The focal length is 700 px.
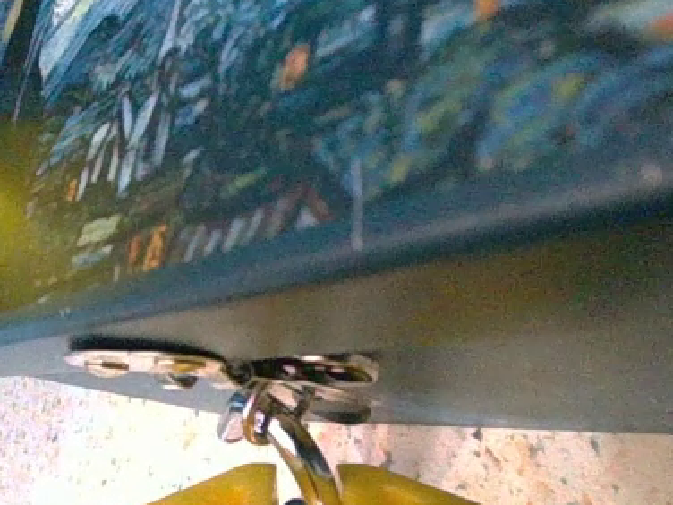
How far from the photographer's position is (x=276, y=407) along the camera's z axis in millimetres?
86

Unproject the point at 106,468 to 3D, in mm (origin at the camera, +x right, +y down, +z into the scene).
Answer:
(-68, 63, 203)

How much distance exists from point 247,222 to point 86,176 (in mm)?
32

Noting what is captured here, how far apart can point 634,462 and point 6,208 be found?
9.0cm

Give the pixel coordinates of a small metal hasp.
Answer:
[142,366]

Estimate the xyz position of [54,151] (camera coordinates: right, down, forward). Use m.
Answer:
(-0.033, -0.012, 0.080)

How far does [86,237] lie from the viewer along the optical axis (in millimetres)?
63

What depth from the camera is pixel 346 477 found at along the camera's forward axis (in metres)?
0.085

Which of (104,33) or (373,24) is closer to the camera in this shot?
(373,24)

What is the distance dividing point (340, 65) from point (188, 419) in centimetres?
15.3

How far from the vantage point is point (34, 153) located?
88 millimetres

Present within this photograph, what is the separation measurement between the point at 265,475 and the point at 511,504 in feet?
0.137

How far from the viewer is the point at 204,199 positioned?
4.7 centimetres

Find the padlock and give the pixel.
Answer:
(303, 462)

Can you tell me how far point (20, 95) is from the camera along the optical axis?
10.5 cm

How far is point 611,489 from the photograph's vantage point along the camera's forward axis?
0.318ft

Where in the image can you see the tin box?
(437, 17)

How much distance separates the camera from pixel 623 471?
9.6 centimetres

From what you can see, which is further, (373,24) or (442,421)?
(442,421)

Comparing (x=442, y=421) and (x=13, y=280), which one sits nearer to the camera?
(x=13, y=280)
